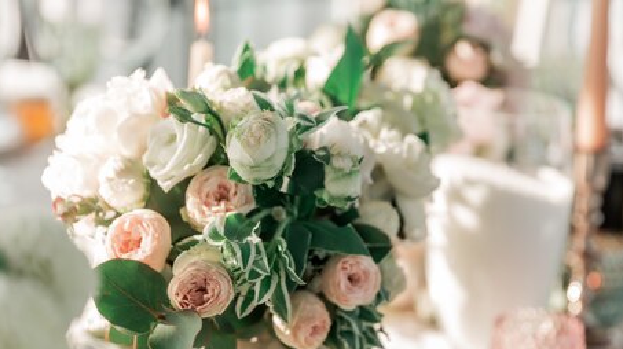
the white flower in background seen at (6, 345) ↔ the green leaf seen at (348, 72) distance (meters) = 0.52
